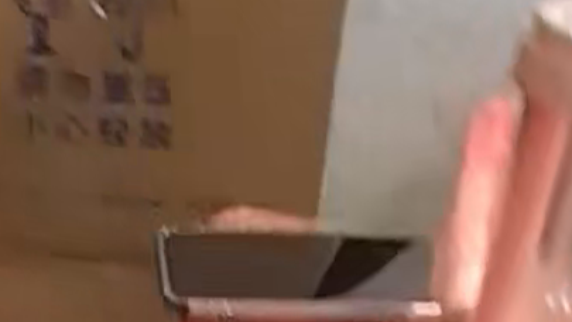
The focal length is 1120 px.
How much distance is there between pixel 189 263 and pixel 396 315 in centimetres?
41.7

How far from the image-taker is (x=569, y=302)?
1.542ft

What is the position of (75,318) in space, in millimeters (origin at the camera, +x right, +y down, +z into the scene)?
(-283, 212, 1502)

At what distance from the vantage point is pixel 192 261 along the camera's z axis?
942mm

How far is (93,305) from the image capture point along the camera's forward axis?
4.901 feet

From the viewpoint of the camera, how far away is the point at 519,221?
19.16 inches

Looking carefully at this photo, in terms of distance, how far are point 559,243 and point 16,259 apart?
3.759 feet

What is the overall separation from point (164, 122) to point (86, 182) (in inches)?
5.84

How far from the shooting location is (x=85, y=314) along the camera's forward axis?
1497mm

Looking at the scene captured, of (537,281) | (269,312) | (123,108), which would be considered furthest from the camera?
(123,108)

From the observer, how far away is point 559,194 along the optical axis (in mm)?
454

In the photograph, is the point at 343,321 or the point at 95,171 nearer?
the point at 343,321

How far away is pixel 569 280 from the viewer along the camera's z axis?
46.6cm

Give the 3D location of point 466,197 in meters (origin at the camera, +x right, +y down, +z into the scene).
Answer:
(0.080, 0.016, 0.499)

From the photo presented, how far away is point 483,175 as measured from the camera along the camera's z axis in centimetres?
48.7

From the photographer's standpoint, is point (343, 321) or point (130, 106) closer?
point (343, 321)

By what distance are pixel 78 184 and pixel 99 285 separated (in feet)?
0.48

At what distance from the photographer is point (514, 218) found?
1.602 feet

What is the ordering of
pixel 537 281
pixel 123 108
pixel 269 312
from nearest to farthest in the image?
pixel 537 281
pixel 269 312
pixel 123 108

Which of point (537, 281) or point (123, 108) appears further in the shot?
point (123, 108)

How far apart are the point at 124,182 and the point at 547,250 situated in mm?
1115

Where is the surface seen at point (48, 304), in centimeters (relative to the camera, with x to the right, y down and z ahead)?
(-32.0, 19.3, 150.6)

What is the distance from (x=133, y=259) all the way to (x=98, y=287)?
6.8 cm
